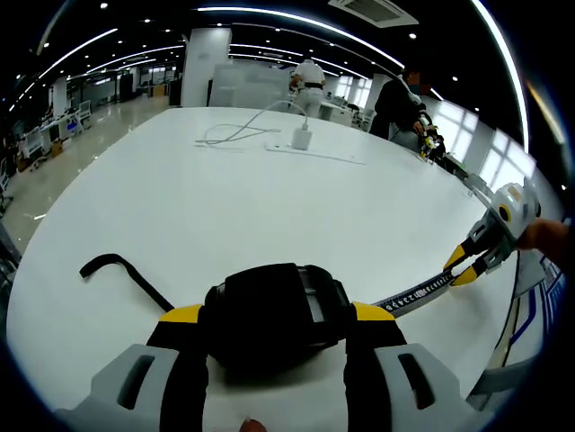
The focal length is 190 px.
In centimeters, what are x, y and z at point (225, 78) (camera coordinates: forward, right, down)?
(78.2, -30.3, -74.6)

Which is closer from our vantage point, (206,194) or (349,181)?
(206,194)

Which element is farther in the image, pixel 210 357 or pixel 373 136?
pixel 373 136

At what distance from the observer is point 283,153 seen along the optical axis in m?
0.425

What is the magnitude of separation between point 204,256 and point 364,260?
0.608ft

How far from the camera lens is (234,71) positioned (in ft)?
2.548

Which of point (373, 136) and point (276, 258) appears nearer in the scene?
point (276, 258)

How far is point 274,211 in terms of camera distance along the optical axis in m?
0.255

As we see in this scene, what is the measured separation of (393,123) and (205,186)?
56.25 inches

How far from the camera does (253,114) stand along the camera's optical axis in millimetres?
737

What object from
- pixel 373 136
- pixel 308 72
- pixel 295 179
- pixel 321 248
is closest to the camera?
pixel 321 248

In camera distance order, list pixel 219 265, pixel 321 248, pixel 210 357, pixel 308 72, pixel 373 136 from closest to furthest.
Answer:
pixel 210 357 → pixel 219 265 → pixel 321 248 → pixel 373 136 → pixel 308 72

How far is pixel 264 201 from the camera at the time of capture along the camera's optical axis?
268 mm

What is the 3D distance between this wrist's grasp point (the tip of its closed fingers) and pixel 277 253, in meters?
0.090

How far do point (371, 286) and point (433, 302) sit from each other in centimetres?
11.0

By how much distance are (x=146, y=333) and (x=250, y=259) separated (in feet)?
0.413

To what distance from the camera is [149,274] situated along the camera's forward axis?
14.5 cm

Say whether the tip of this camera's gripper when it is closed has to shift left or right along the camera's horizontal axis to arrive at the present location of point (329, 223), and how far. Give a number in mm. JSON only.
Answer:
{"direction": "right", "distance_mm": 61}

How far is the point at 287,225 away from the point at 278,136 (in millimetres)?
382

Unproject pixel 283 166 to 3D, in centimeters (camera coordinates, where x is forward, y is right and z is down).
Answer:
(37.1, 0.2, -10.5)

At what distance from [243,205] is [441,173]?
138.3cm

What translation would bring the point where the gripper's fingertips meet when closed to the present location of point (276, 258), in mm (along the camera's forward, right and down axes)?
(81, -10, -17)

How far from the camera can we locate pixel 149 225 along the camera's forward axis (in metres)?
0.188

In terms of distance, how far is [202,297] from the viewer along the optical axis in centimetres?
14.6

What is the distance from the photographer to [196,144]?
386mm

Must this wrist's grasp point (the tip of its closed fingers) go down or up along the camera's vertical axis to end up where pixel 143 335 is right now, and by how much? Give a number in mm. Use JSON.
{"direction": "down", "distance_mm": 36}

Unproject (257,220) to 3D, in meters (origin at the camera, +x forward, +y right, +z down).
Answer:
(0.235, -0.031, 0.003)
